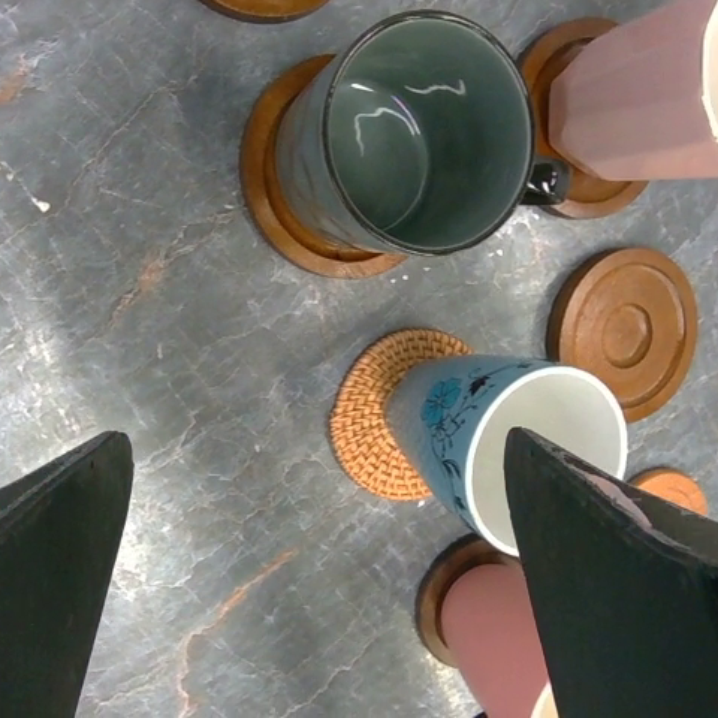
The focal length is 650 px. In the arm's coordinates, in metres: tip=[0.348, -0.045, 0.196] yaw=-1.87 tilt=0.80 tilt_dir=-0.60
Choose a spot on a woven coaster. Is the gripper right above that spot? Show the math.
Woven coaster: at (367, 452)
Where the gripper would land: (208, 352)
Error right in the picture ~ 0.085 m
Error up in the picture ~ -0.059 m
Picture right, in the arm's axes = (cos(yaw), sin(yaw)) = (cos(-1.87), sin(-1.87)) = (-0.295, -0.956)
Picture up, in the arm's axes = (-sin(yaw), cos(yaw)) = (0.956, -0.295)
Move = error right * picture right + error up * picture up = 0.085 * (-0.295, -0.956) + (-0.059) * (0.956, -0.295) = (-0.081, -0.064) m
Target = tip + move = (0.348, -0.045) + (-0.081, -0.064) = (0.267, -0.109) m
Length of the move = sqrt((-0.081)**2 + (-0.064)**2) = 0.103 m
Lined up (within 0.02 m)? 0.103 >= 0.02, so no
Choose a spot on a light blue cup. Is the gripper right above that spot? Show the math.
Light blue cup: at (464, 397)
Where the gripper would land: (208, 352)
Error right in the picture ~ 0.094 m
Error up in the picture ~ -0.013 m
Picture right, in the arm's axes = (cos(yaw), sin(yaw)) = (cos(-1.87), sin(-1.87)) = (-0.295, -0.956)
Picture up, in the arm's axes = (-sin(yaw), cos(yaw)) = (0.956, -0.295)
Move = error right * picture right + error up * picture up = 0.094 * (-0.295, -0.956) + (-0.013) * (0.956, -0.295) = (-0.040, -0.086) m
Target = tip + move = (0.348, -0.045) + (-0.040, -0.086) = (0.308, -0.131) m
Length of the move = sqrt((-0.040)**2 + (-0.086)**2) = 0.095 m
Lined up (within 0.02 m)? 0.095 >= 0.02, so no
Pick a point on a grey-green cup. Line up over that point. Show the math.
Grey-green cup: at (412, 171)
Where the gripper would land: (208, 352)
Error right in the picture ~ 0.103 m
Error up in the picture ~ 0.090 m
Picture right, in the arm's axes = (cos(yaw), sin(yaw)) = (cos(-1.87), sin(-1.87)) = (-0.295, -0.956)
Picture up, in the arm's axes = (-sin(yaw), cos(yaw)) = (0.956, -0.295)
Move = error right * picture right + error up * picture up = 0.103 * (-0.295, -0.956) + 0.090 * (0.956, -0.295) = (0.056, -0.125) m
Target = tip + move = (0.348, -0.045) + (0.056, -0.125) = (0.404, -0.170) m
Length of the move = sqrt(0.056**2 + (-0.125)**2) = 0.137 m
Lined up before moving (within 0.02 m)? 0.137 >= 0.02, so no
